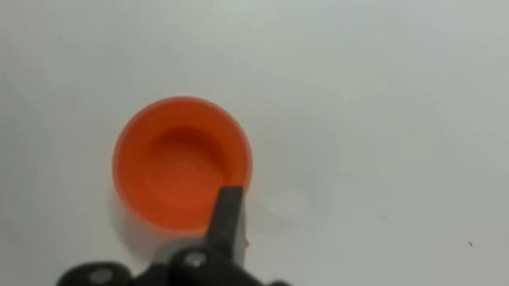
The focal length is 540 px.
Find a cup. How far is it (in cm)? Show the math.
Location: (183, 162)
Edge pixels: (130, 212), (229, 114)
Apparent span = √((229 - 130)² + (212 - 114)²) = 139 px
Actual span ≈ 6.5 cm
Distance = focal length × actual span / apparent span = 540 × 6.5 / 139 = 25.3 cm
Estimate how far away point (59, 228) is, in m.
0.260
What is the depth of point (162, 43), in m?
0.270
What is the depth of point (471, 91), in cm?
29.8
